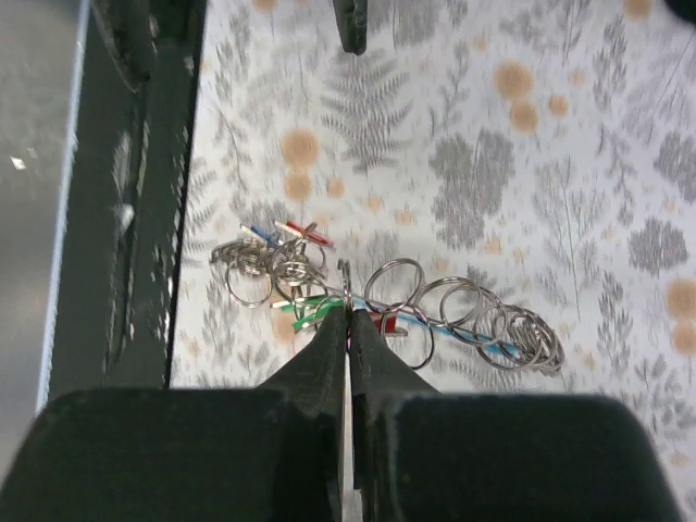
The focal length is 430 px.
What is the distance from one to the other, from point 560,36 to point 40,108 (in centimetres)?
56.5

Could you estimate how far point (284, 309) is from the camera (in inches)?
17.15

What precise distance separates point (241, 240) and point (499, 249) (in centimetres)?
26.7

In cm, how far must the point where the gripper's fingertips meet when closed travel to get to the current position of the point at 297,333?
29.3

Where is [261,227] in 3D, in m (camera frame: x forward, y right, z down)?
(0.443, -0.094, -0.040)

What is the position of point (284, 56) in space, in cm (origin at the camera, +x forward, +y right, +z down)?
(45.6, -7.3, -22.6)

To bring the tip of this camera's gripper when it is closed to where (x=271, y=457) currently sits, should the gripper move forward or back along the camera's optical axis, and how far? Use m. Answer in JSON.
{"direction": "back", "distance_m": 0.116}

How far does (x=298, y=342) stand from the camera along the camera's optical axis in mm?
435

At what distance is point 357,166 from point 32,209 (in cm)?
34.7

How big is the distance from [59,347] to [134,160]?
0.209 meters

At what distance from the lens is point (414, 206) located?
0.443 meters

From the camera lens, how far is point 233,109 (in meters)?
0.453

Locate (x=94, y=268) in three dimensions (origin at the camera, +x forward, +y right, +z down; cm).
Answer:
(43.9, -26.8, 0.2)

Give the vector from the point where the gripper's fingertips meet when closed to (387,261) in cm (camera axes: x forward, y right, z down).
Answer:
(29.0, 3.7, -2.3)

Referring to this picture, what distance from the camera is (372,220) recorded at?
17.43 inches

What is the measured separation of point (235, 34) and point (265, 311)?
30.2cm

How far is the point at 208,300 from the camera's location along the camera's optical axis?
439mm

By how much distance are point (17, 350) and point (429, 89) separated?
1.670 ft

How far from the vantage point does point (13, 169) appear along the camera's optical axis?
44.8 centimetres

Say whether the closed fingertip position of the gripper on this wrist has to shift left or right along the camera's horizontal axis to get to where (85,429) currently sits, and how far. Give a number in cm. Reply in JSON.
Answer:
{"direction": "left", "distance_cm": 2.0}

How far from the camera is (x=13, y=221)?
0.445m

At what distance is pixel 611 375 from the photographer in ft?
1.407
